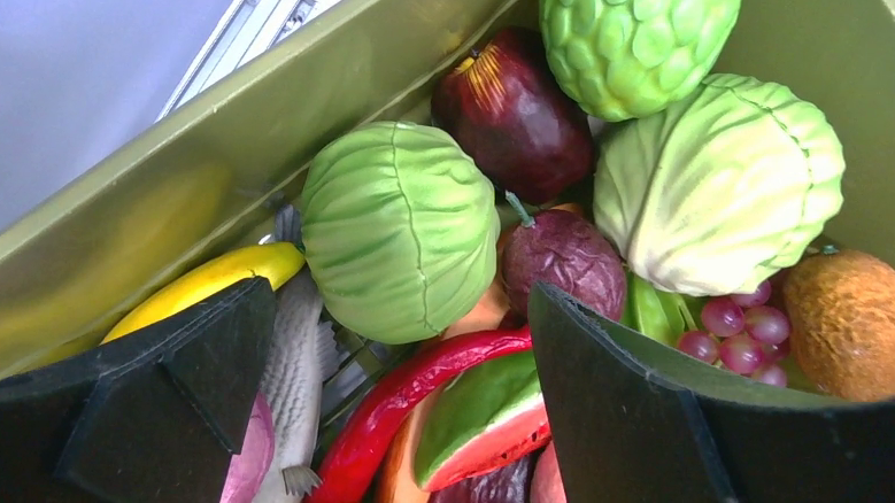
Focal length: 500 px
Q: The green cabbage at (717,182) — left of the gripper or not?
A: no
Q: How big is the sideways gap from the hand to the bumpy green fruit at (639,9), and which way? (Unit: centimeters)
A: right by 8.1 cm
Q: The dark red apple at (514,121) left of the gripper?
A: no
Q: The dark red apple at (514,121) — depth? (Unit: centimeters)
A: 22.1 cm
